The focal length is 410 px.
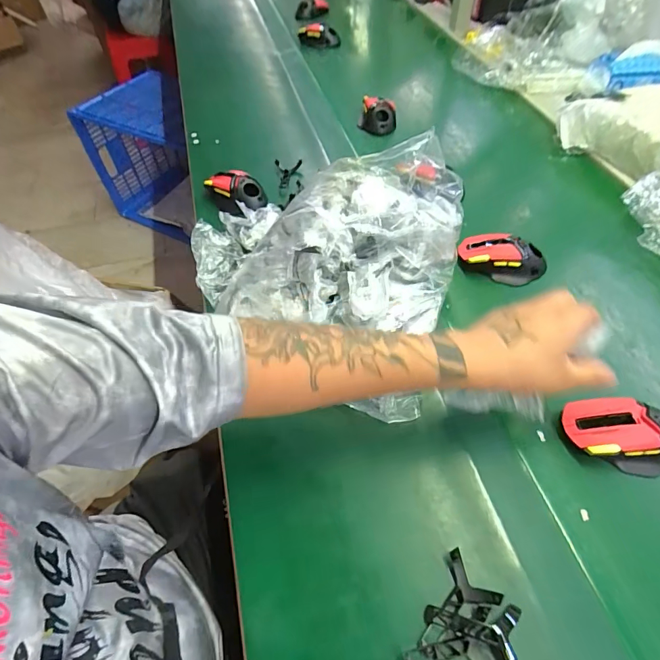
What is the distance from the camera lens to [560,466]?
413 mm

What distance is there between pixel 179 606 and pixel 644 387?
1.768 feet

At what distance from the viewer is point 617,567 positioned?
366mm

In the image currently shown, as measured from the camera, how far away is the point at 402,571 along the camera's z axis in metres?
0.369

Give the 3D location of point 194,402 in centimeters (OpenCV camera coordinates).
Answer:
(-10.7, 5.7, 32.0)

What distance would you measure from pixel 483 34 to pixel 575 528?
923 millimetres

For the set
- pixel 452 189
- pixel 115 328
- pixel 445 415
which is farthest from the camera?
pixel 452 189

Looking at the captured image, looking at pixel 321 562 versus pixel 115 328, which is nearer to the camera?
pixel 115 328

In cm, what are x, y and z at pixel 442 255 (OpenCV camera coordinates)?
(13.8, -9.1, 49.7)

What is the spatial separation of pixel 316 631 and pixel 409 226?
40.9 cm

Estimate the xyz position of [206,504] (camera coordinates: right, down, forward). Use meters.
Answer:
(-0.143, 0.202, 0.472)

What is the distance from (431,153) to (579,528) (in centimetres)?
40.5

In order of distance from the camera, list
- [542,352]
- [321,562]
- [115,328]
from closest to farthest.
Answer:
[115,328] < [542,352] < [321,562]

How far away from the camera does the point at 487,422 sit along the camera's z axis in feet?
1.403

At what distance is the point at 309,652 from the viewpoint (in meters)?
0.342

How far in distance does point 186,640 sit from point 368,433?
250mm

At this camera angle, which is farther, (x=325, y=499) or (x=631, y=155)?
(x=631, y=155)

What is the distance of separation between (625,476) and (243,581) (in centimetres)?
38.4

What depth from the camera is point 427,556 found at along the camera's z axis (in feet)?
1.221

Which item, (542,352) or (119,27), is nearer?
(542,352)

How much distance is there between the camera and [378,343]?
344 millimetres

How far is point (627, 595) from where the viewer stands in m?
0.353

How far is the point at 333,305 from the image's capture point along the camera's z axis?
0.458 meters
